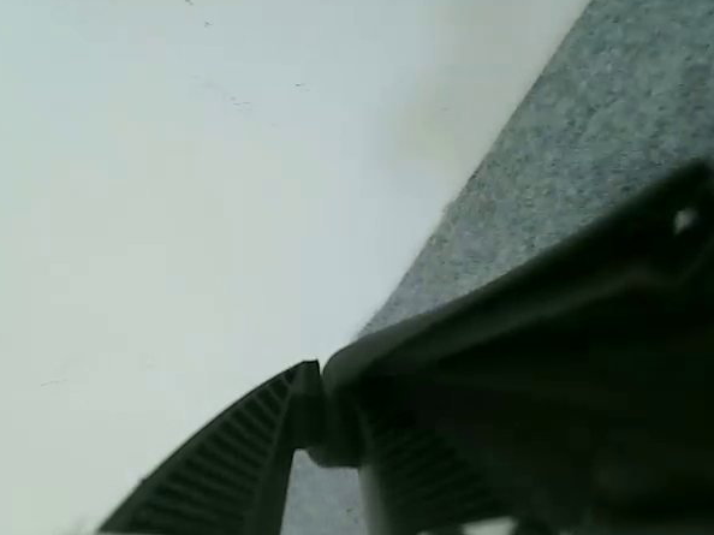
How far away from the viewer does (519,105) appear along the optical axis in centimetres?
33.7

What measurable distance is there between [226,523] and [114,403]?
31.1cm

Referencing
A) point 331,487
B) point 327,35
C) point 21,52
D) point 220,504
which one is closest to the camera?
point 220,504

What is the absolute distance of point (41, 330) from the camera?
307 mm

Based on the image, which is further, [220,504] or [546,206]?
[546,206]

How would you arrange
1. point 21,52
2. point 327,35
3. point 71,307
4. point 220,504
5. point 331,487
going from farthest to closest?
1. point 331,487
2. point 71,307
3. point 327,35
4. point 21,52
5. point 220,504

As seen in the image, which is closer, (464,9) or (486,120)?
(464,9)

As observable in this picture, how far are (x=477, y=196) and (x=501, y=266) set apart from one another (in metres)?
0.05

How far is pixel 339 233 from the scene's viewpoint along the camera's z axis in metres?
0.34

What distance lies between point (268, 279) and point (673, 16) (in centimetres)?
26.2

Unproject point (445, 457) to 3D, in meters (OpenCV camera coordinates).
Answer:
(0.015, 0.033, 0.094)

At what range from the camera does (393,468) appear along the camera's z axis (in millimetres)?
92

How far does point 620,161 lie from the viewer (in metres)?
0.27

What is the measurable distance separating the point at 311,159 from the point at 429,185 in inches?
3.27

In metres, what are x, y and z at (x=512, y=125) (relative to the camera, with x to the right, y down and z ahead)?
(0.096, -0.087, 0.337)

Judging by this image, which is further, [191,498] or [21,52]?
[21,52]

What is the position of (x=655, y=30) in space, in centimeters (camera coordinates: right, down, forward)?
(15.2, -12.0, 27.8)

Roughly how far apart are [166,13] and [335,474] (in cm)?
30.1

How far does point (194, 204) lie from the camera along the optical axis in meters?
0.30

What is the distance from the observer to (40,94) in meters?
0.24

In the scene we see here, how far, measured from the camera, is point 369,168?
0.33 m

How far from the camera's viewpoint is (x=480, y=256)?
32.9cm
